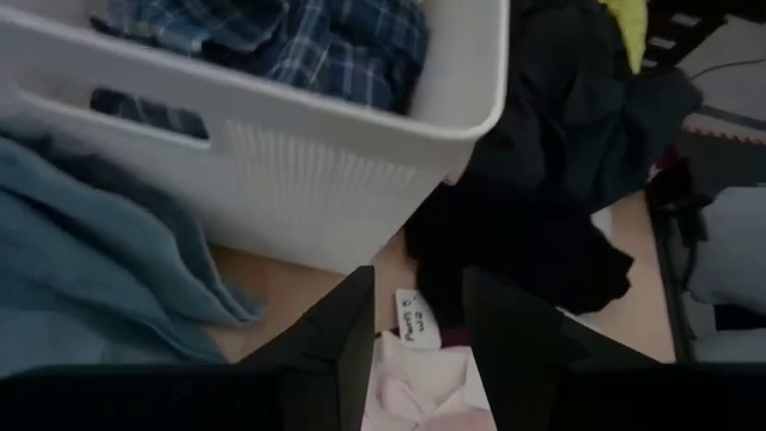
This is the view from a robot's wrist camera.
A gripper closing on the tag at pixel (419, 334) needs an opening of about 1.1 in.
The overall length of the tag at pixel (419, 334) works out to 1.8 in.
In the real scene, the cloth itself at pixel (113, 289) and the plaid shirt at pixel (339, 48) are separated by 8.5 in, point to point.
